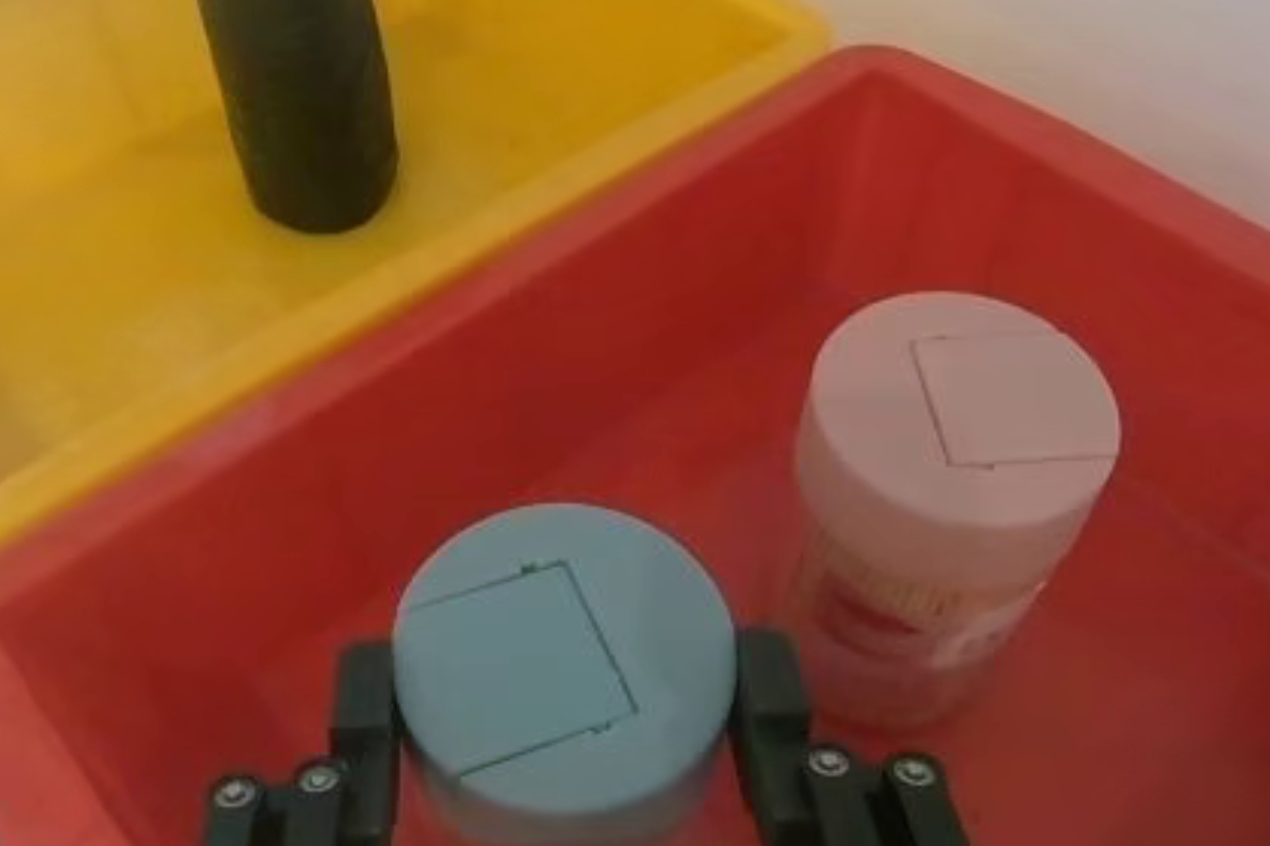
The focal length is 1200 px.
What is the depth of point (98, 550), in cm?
20.2
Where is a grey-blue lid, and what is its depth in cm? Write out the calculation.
Pixel: (565, 662)
Edge pixels: (398, 685), (731, 685)
Size in the image = 731 - 398 = 333 px
True size ≈ 4.5 cm
Distance from the camera = focal length · true size / size in the image = 1200 · 4.5 / 333 = 16.2 cm
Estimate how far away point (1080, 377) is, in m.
0.19
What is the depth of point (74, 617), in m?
0.20
